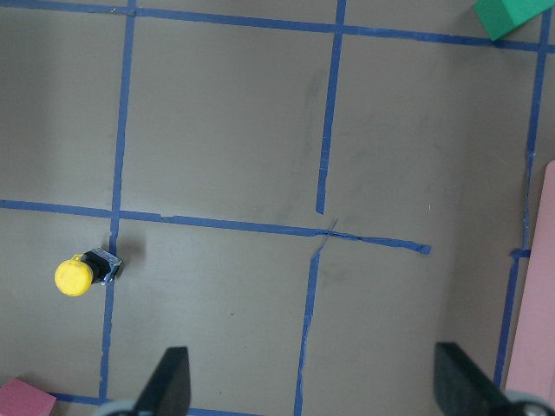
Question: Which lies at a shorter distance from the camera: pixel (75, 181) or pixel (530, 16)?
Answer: Pixel (530, 16)

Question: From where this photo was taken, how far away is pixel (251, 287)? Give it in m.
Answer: Around 0.485 meters

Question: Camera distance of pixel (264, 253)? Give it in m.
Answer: Around 0.482 meters

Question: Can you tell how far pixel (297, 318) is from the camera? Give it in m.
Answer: Around 0.486 meters

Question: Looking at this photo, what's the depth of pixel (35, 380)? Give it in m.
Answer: Around 0.499 meters

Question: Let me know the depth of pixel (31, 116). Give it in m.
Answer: Around 0.481 meters

